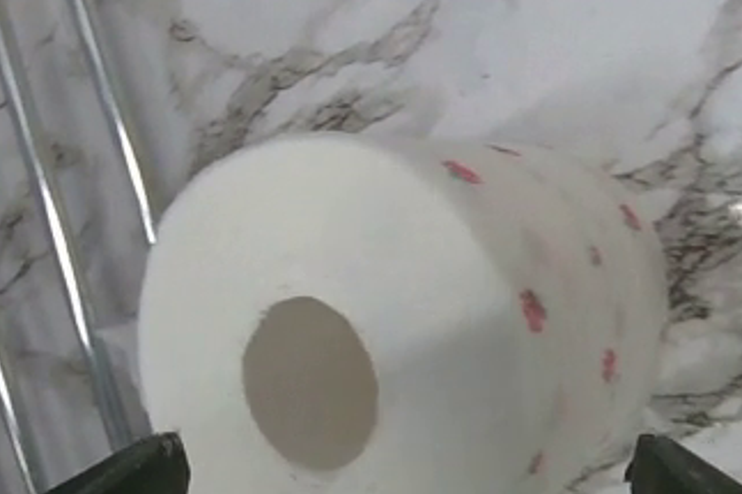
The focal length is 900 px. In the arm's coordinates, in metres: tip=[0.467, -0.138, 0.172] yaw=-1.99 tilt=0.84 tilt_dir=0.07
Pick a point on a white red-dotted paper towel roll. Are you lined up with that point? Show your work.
White red-dotted paper towel roll: at (400, 334)
Where the gripper would land if lowered vertically: (489, 414)
Error right in the picture ≈ -0.019 m
Error up in the picture ≈ 0.015 m
Picture right, in the arm's axes = (cos(yaw), sin(yaw)) = (cos(-1.99), sin(-1.99)) = (-0.407, -0.913)
Picture up, in the arm's axes = (-sin(yaw), cos(yaw)) = (0.913, -0.407)
Move = error right * picture right + error up * picture up = -0.019 * (-0.407, -0.913) + 0.015 * (0.913, -0.407) = (0.021, 0.011) m
New position = tip + move = (0.467, -0.138) + (0.021, 0.011) = (0.488, -0.127) m
Distance to move = sqrt(0.021^2 + 0.011^2) = 0.024 m
Lined up (within 0.02 m)? 0.024 >= 0.02, so no
